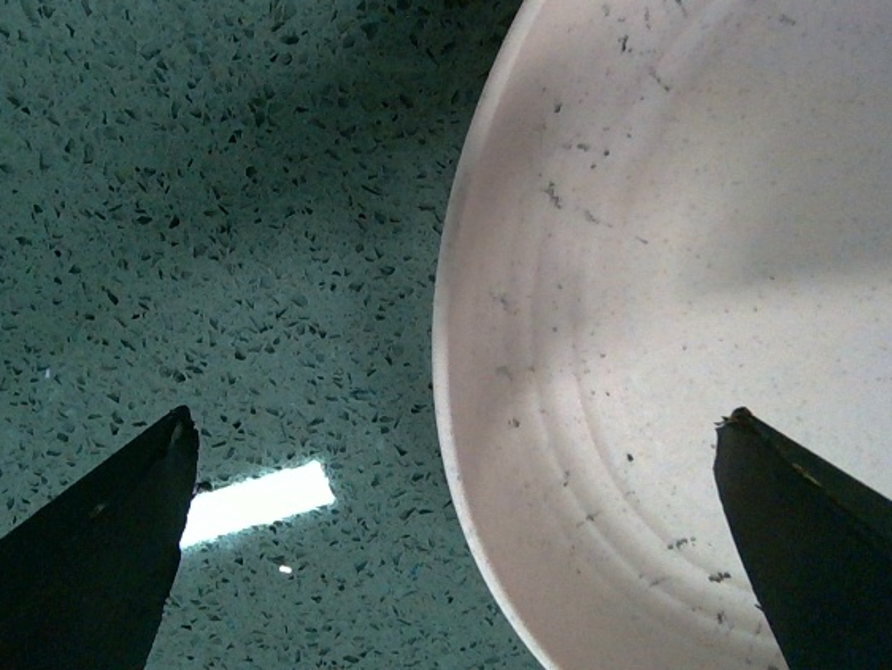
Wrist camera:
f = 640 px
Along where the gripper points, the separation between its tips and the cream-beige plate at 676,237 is 3.9 centimetres.
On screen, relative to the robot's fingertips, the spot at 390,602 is lower.
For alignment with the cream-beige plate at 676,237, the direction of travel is right.
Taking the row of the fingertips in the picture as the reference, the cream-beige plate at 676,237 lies above it.
